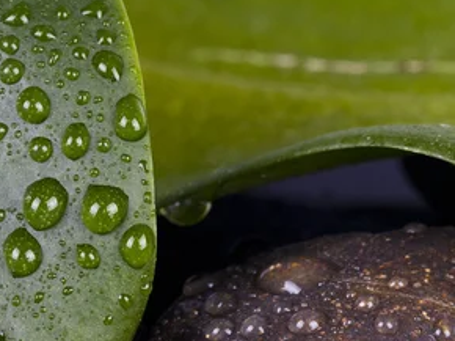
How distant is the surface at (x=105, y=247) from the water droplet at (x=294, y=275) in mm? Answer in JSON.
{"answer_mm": 28}
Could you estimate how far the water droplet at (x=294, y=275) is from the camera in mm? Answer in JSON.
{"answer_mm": 235}
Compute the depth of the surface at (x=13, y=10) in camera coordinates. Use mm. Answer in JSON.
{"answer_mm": 235}
